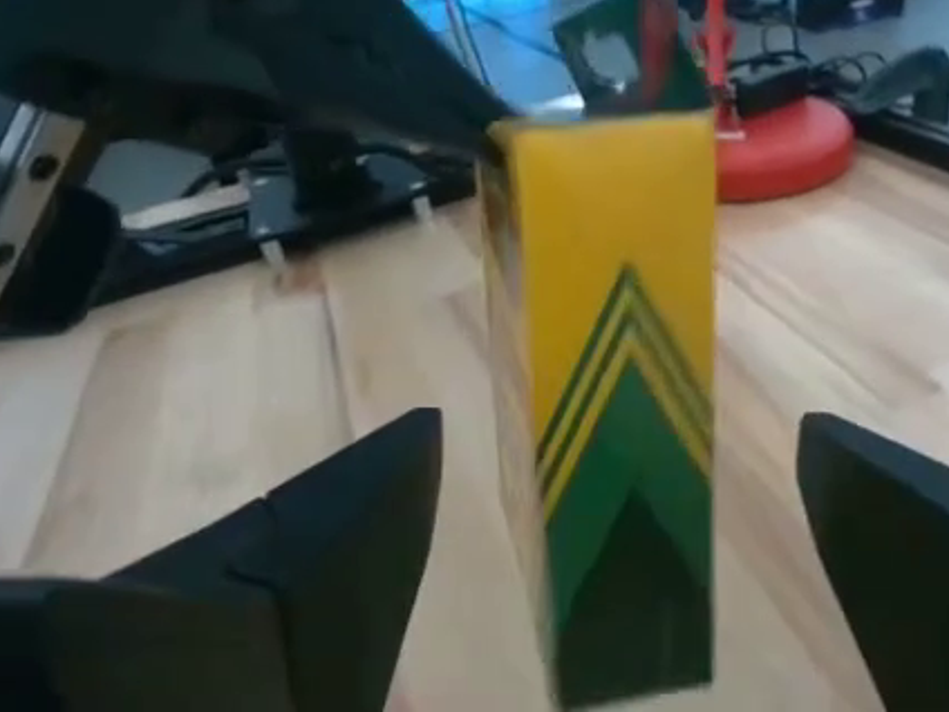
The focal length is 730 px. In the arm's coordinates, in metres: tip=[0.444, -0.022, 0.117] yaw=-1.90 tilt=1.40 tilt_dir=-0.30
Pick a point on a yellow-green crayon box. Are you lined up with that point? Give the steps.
Yellow-green crayon box: pixel (598, 195)
Where the gripper would land if lowered straight down: (634, 436)
Error right in the picture ≈ 0.000 m
Error up in the picture ≈ 0.009 m
Picture right, in the arm's axes = (cos(yaw), sin(yaw)) = (cos(-1.90), sin(-1.90)) = (-0.323, -0.946)
Picture up, in the arm's axes = (-sin(yaw), cos(yaw)) = (0.946, -0.323)
Move = error right × picture right + error up × picture up = 0.000 × (-0.323, -0.946) + 0.009 × (0.946, -0.323) = (0.009, -0.003) m
Target = tip + move = (0.444, -0.022) + (0.009, -0.003) = (0.453, -0.025) m
Length of the move = √(0.009² + (-0.003)²) = 0.009 m
Lined up (within 0.02 m)? 0.009 < 0.02, so yes
